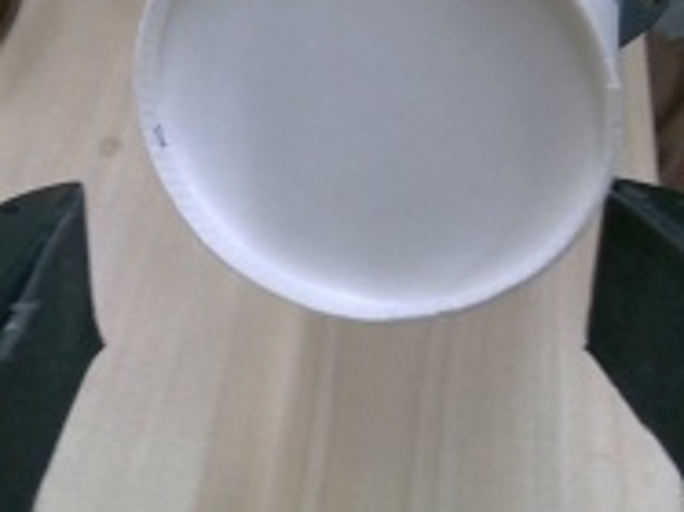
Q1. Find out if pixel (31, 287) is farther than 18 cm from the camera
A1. No.

